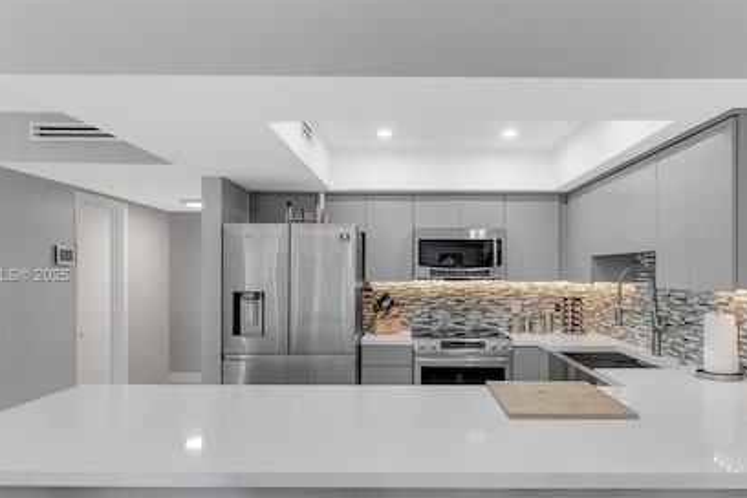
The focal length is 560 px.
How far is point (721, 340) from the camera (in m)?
2.695
